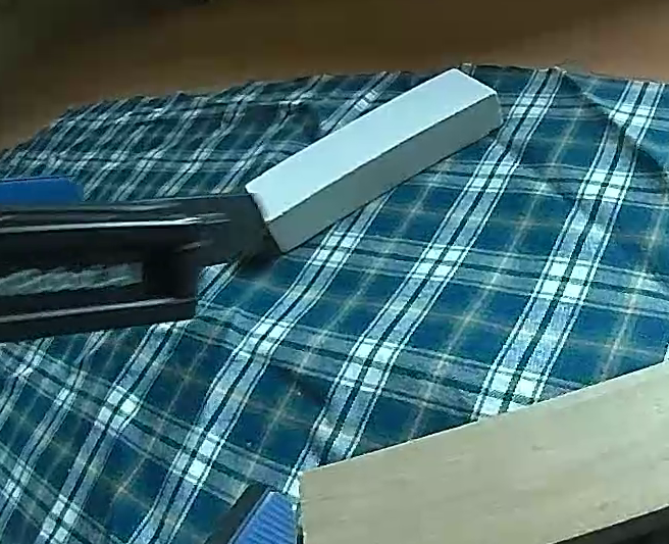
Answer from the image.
the point at (308, 214) z-depth ... 207 millimetres.
the pale wooden block located at (525, 481) depth estimate ... 108 millimetres.
camera proximity the white block located at (377, 159) vs the point at (660, 135) ... The point at (660, 135).
